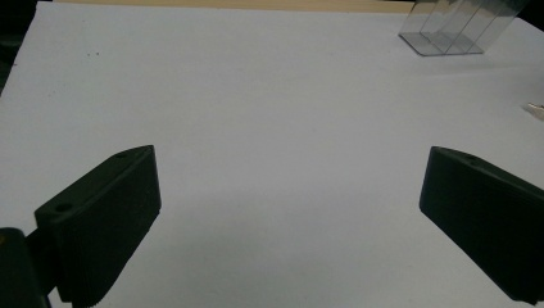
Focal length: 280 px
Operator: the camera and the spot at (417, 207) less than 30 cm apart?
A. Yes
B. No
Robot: A. Yes
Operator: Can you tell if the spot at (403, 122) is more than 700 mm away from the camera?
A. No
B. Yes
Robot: A. No
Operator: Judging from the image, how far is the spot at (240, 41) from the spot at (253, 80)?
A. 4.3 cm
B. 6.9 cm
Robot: B. 6.9 cm
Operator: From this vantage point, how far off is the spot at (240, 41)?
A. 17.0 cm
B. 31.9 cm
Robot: B. 31.9 cm
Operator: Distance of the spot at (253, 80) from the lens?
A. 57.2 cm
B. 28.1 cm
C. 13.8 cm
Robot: B. 28.1 cm
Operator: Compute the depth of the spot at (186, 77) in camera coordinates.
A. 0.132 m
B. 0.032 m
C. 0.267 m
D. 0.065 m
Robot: C. 0.267 m
